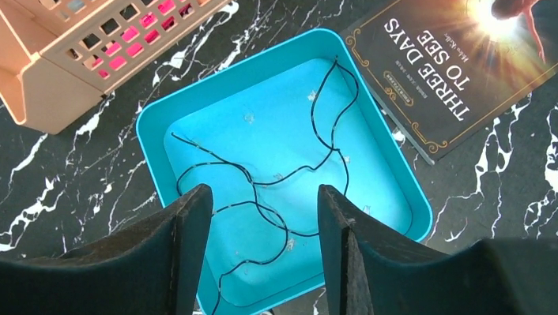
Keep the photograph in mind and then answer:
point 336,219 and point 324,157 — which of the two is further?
point 324,157

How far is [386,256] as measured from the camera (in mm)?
68

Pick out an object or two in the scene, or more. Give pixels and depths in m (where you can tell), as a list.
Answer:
- book [474, 45]: 0.309 m
- teal tray [154, 128]: 0.303 m
- peach file organiser [63, 21]: 0.337 m
- single dark cable [293, 172]

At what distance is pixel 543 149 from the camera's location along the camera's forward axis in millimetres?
299

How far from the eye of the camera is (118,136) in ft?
1.11

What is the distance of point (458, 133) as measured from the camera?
29.9cm

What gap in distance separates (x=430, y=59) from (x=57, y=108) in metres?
0.35

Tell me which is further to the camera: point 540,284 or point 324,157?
point 324,157

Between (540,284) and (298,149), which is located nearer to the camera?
(540,284)

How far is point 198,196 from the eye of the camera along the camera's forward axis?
12.4cm

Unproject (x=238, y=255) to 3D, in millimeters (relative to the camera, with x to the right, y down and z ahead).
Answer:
(-36, 87, 307)

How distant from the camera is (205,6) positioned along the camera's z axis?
33.6cm

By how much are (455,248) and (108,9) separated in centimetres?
34.6

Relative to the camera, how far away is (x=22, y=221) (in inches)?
13.09

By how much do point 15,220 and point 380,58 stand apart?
38.3cm

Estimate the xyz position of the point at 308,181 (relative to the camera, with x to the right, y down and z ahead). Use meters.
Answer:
(0.027, 0.021, 0.312)

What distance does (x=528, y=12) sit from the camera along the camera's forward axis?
1.015 feet

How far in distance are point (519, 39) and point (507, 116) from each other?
0.234 ft
